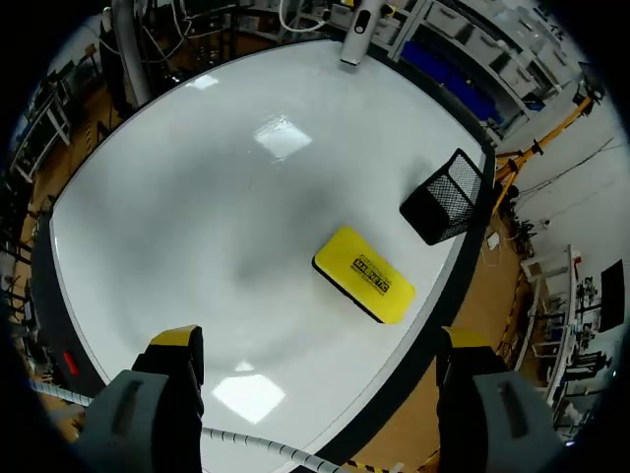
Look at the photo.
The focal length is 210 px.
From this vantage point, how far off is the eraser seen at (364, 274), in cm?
Roughly 19.6 cm.
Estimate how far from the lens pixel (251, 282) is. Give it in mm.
Roughly 196 mm.
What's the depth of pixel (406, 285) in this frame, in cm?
Roughly 20.2 cm.
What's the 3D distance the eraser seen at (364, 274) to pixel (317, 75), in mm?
Roughly 395 mm.
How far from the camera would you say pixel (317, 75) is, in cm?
Roughly 32.5 cm.
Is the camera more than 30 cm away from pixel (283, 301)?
No.
